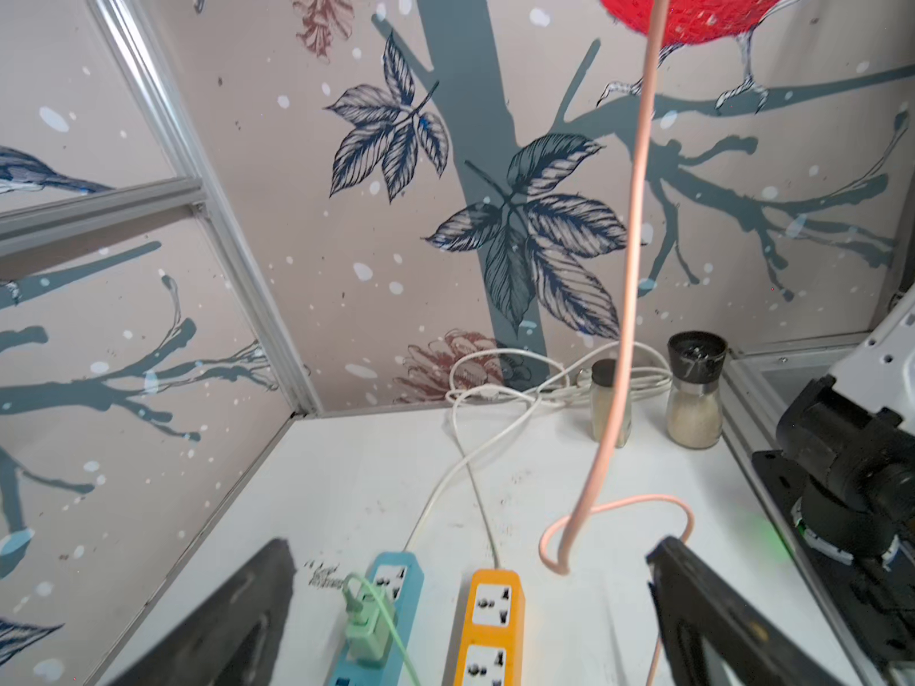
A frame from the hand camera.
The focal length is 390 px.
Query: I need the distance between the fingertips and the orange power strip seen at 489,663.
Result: approx. 30.1 centimetres
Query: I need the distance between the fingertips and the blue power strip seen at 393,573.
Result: approx. 36.7 centimetres
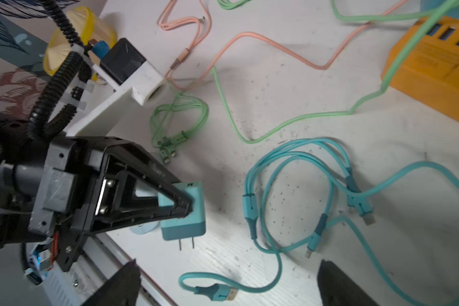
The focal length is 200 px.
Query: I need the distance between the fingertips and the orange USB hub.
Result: approx. 22.3 centimetres
